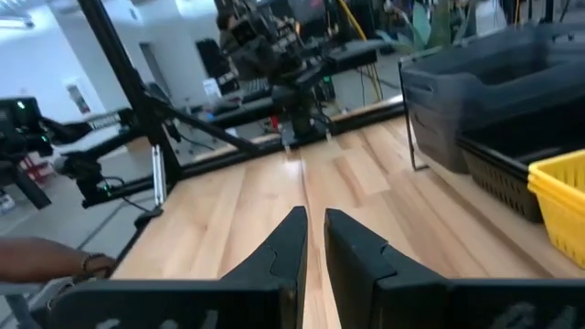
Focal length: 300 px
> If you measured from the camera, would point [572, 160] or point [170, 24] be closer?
point [572, 160]
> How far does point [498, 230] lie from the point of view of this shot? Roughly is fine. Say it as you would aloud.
thirty-three centimetres
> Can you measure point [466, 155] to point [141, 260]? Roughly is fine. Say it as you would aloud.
fifty centimetres
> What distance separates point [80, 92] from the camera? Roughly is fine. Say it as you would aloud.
four hundred twenty-five centimetres
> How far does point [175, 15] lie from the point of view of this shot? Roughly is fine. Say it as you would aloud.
four hundred thirteen centimetres
